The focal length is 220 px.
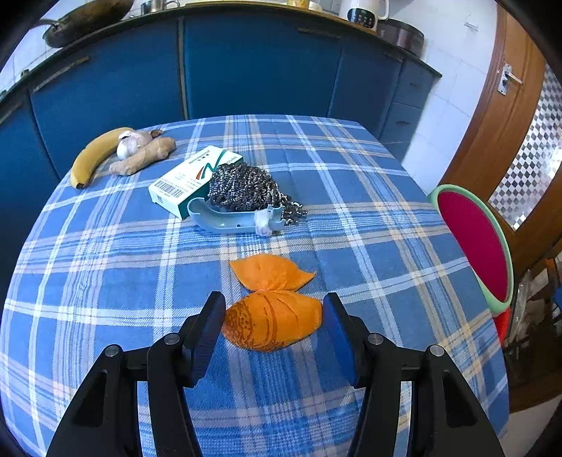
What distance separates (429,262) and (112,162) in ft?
1.377

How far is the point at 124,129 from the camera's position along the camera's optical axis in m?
0.250

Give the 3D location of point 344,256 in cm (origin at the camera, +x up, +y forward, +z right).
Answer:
(-1.3, 16.7, 5.4)

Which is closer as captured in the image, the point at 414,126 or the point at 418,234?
the point at 418,234

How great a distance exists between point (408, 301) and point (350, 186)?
0.136m

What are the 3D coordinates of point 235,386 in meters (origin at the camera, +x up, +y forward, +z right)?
(-0.085, 0.104, -0.024)

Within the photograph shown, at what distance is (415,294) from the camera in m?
0.149

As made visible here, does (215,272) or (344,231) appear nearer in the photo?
(215,272)

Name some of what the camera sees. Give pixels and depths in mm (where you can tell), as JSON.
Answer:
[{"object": "white-green box", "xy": [185, 179], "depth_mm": 184}, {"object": "small white wad", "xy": [263, 223], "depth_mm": 164}, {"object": "banana", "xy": [91, 158]}, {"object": "steel scourer", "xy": [245, 187], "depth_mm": 161}, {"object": "smaller peel", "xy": [270, 272], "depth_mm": 141}, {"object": "blue plaid tablecloth", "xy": [105, 281], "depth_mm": 132}]

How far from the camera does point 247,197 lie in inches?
6.43

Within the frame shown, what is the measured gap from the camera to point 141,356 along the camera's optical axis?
6.6cm

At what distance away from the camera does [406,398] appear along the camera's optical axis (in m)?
0.098

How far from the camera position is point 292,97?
0.538m

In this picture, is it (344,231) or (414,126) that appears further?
(414,126)

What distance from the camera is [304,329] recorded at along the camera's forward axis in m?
0.117

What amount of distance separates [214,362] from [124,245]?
124 mm

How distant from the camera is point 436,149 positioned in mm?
938

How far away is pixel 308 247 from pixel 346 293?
46 mm
